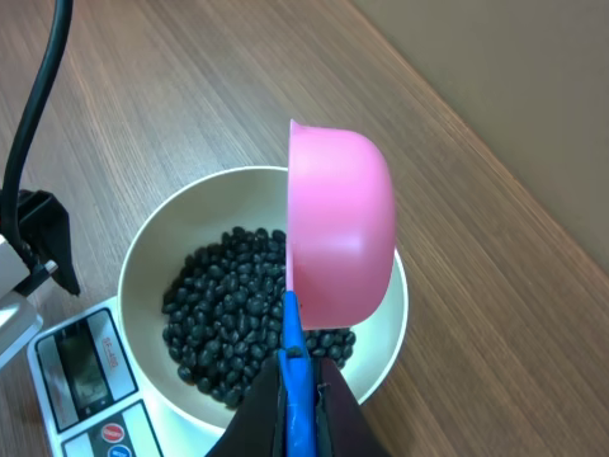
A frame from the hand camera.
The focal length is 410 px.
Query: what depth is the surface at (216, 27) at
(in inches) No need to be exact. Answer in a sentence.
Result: Looking through the camera, the surface at (216, 27) is about 20 inches away.
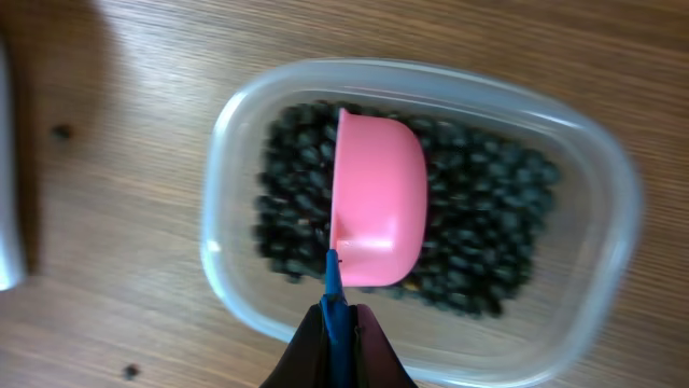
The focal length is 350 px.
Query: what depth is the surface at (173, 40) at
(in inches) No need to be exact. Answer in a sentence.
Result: Looking through the camera, the surface at (173, 40) is about 8 inches away.
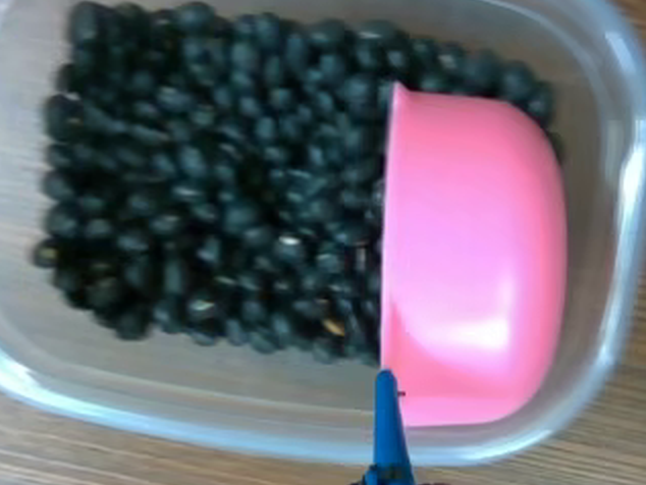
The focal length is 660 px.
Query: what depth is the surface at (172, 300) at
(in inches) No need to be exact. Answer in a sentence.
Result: Looking through the camera, the surface at (172, 300) is about 7 inches away.
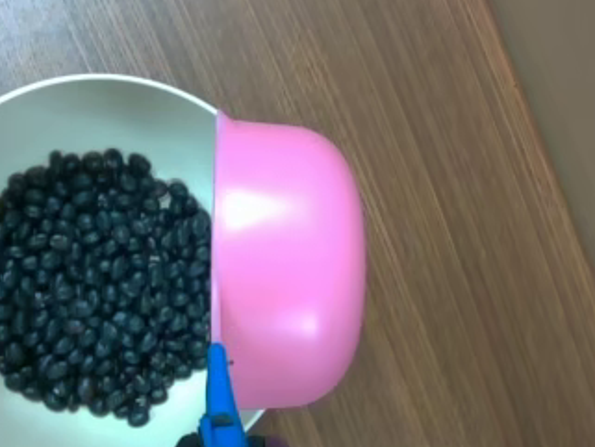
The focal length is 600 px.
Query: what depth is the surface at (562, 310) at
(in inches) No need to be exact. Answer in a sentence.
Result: Looking through the camera, the surface at (562, 310) is about 17 inches away.
